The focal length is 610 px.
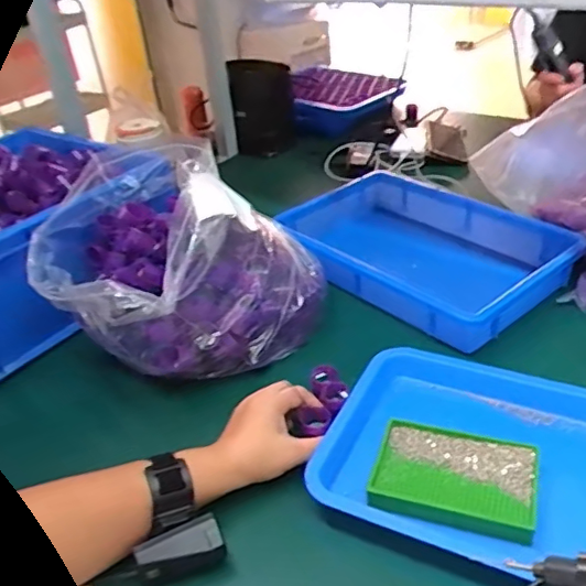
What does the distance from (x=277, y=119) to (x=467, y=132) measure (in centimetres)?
41.2

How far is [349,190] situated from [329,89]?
54.7cm

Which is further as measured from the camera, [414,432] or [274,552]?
[414,432]

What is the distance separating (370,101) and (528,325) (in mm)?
700

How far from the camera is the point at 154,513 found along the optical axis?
1.627 feet

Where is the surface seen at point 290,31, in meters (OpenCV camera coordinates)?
(-0.010, -0.937, 2.183)

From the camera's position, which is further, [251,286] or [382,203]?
[382,203]

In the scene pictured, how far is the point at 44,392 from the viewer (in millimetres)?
725

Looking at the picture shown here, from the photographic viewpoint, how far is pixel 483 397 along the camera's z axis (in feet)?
2.08

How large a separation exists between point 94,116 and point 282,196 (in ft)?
3.44

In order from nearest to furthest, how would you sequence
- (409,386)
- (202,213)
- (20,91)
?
(409,386), (202,213), (20,91)

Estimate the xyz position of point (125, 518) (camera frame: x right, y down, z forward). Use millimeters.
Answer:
(-136, 182, 492)

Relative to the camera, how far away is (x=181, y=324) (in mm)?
626

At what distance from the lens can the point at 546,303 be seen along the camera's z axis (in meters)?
0.77

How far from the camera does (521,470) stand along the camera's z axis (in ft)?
1.75

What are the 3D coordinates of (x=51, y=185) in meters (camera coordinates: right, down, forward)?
(-0.331, -0.147, 0.835)

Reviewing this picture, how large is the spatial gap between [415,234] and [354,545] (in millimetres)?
556

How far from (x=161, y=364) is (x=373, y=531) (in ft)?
0.91

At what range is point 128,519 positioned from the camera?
0.49m

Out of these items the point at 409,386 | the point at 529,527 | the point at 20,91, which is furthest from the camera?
the point at 20,91

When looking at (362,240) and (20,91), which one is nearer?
(362,240)

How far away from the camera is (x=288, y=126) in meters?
1.29

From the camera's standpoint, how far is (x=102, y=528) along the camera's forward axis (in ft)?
1.60
